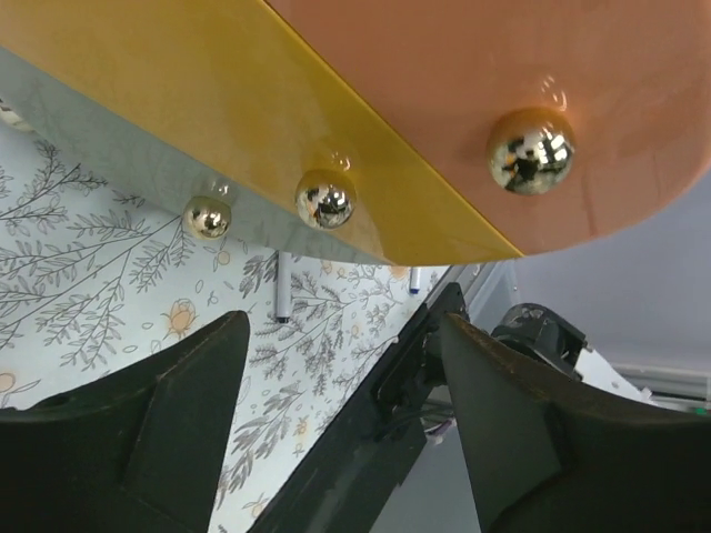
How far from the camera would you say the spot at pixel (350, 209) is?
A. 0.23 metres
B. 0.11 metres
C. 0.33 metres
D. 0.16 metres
D. 0.16 metres

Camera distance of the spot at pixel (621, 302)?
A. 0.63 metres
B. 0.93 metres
A. 0.63 metres

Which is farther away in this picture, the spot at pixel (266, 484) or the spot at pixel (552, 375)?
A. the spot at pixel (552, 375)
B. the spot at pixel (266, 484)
B. the spot at pixel (266, 484)

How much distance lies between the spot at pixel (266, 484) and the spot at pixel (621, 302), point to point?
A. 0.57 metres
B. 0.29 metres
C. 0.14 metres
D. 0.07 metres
A. 0.57 metres

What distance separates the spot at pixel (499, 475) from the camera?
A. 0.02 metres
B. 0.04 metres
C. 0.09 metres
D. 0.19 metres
C. 0.09 metres

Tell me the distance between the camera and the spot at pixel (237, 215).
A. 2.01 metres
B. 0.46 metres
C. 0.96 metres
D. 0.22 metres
D. 0.22 metres

